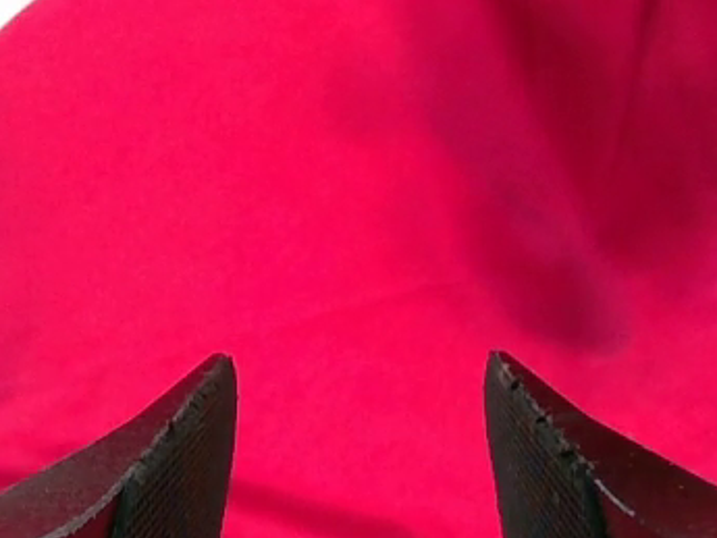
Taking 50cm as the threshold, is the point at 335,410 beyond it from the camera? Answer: No
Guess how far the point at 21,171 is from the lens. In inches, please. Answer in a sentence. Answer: Relative to the camera, the point at 21,171 sits at a depth of 9.9in.
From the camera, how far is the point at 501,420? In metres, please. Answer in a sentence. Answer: From the lens, the point at 501,420 is about 0.134m away.
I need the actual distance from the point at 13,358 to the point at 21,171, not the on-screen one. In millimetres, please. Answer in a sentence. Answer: The point at 21,171 lies at a distance from the point at 13,358 of about 90mm.
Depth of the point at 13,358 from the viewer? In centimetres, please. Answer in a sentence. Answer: In this image, the depth of the point at 13,358 is roughly 30.9cm.
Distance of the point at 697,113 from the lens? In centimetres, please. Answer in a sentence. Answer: From the lens, the point at 697,113 is about 15.9cm away.
